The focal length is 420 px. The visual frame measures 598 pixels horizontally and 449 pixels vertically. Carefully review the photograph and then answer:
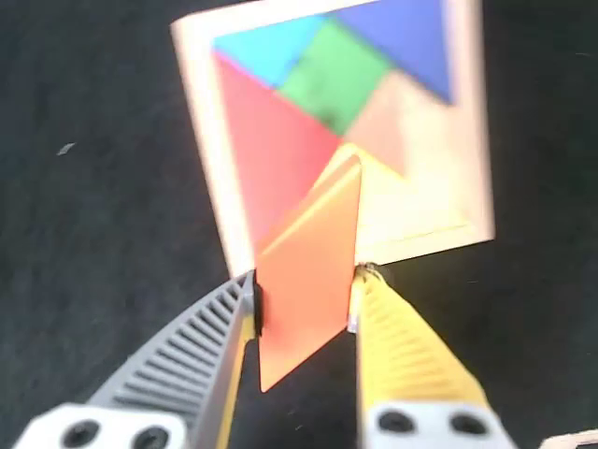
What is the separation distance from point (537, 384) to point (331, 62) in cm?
18.8

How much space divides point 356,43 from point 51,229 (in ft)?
0.510

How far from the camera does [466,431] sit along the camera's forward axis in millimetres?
74

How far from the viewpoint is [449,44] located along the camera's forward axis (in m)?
0.177

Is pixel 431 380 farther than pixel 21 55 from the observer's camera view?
No

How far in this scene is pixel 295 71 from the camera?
6.98 inches

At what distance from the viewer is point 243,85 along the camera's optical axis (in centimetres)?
17.9

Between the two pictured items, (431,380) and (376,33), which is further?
(376,33)

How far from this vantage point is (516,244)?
7.87 inches

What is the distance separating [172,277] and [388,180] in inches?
4.26

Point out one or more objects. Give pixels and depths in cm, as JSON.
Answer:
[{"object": "tray", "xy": [198, 123], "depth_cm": 18.3}]

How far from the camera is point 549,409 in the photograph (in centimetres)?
21.9

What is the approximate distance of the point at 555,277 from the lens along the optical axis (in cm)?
20.4

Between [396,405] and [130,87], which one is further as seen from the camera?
[130,87]

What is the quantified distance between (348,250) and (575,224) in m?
0.141

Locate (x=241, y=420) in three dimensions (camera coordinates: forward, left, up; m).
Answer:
(0.215, 0.024, -0.101)

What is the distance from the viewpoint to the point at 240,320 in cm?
11.0

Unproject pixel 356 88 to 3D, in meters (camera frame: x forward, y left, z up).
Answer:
(0.179, -0.028, 0.055)
